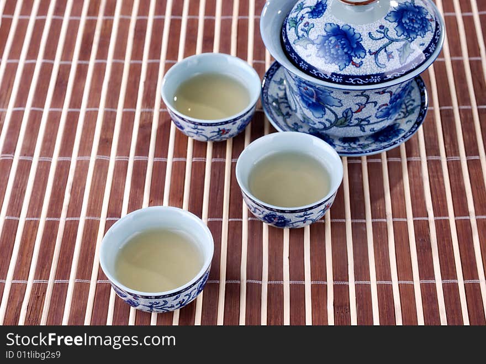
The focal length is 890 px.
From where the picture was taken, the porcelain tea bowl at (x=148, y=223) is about 52.8 centimeters away.
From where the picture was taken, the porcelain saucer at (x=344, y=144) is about 56.9 centimeters away.
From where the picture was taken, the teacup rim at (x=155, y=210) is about 52.4 centimeters away.
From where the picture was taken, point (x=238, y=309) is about 53.1 centimeters away.
